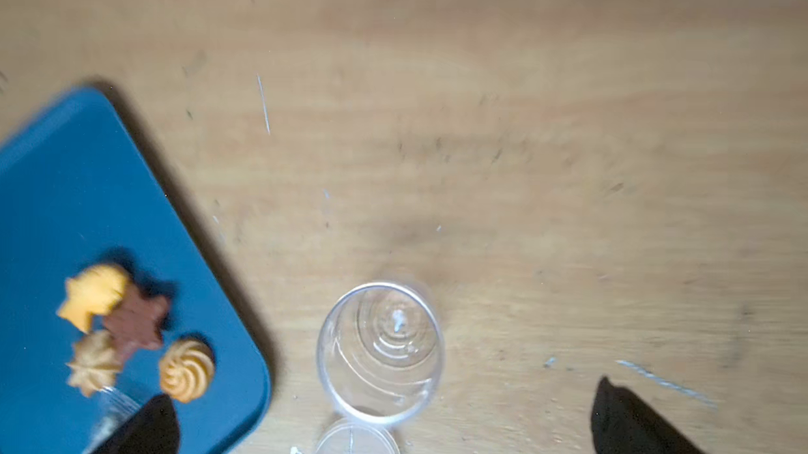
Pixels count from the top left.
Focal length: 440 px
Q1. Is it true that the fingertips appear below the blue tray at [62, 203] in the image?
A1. Yes.

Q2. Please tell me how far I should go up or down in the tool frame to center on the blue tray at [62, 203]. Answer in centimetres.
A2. It's 10.8 cm down.

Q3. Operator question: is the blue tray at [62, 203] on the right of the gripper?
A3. No

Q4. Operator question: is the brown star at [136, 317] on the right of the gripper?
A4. No

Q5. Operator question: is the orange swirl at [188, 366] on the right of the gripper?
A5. No

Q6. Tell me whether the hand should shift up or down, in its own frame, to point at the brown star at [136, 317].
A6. Go down.

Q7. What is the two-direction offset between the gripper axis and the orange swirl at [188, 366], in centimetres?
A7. It's 14.6 cm left and 18.4 cm down.

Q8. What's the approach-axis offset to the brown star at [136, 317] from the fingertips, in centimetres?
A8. Estimated 18.7 cm.

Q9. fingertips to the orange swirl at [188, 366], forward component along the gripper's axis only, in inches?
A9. 6.6 in or so.

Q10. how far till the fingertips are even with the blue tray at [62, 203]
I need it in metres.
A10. 0.261 m more.

